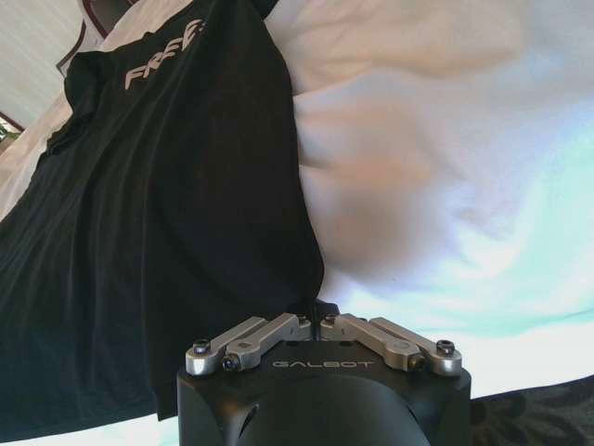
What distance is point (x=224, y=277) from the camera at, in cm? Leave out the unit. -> 22.0
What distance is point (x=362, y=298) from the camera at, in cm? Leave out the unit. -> 20.9
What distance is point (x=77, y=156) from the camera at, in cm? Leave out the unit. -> 46.2
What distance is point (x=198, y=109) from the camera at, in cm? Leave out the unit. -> 27.8
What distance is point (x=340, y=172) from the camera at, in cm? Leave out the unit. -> 20.7
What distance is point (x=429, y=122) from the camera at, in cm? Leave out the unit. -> 18.4
